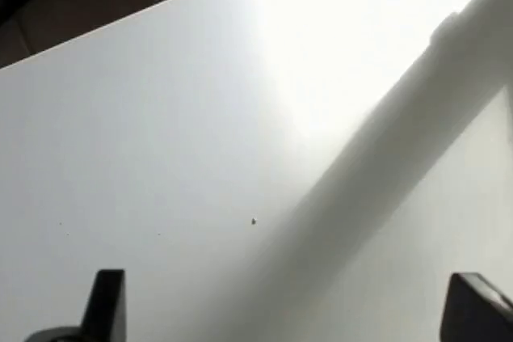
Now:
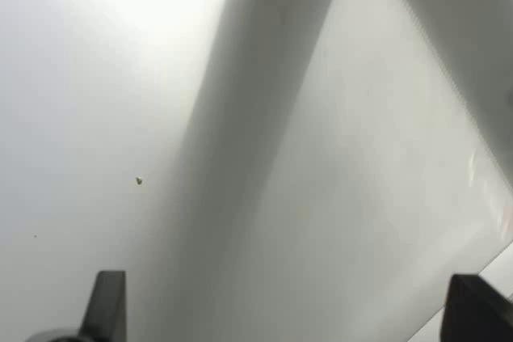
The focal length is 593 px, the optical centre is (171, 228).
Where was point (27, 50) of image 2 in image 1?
[210, 96]
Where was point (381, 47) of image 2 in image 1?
[483, 187]
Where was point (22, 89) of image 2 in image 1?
[194, 123]
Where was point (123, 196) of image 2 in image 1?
[236, 231]
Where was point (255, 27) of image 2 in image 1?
[389, 137]
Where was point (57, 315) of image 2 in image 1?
[150, 304]
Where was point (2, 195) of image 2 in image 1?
[148, 197]
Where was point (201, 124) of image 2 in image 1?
[318, 197]
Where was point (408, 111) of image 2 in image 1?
[486, 245]
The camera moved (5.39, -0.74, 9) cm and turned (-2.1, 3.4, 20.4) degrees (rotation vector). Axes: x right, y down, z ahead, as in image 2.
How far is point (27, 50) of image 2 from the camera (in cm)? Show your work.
In image 1: (210, 96)
Lens distortion: small
Corrected for the turn = (210, 96) rotated by (2.1, -3.4, -20.4) degrees = (123, 74)
Disparity in x = 123 - 27 = 96 px
Pixels from centre = 123 - 171 = -48 px
Depth = (focal length * move right - pixels from centre * move ahead) / disparity = (593 * 5.39 - (-48) * 9) / 96 = (3196.27 - (-432)) / 96 = 3628.27 / 96 = 37.8 cm
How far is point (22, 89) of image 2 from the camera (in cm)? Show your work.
In image 1: (194, 123)
Lens distortion: small
Corrected for the turn = (194, 123) rotated by (2.1, -3.4, -20.4) degrees = (117, 105)
Disparity in x = 117 - 22 = 95 px
Pixels from centre = 117 - 171 = -54 px
Depth = (focal length * move right - pixels from centre * move ahead) / disparity = (593 * 5.39 - (-54) * 9) / 95 = (3196.27 - (-486)) / 95 = 3682.27 / 95 = 38.8 cm
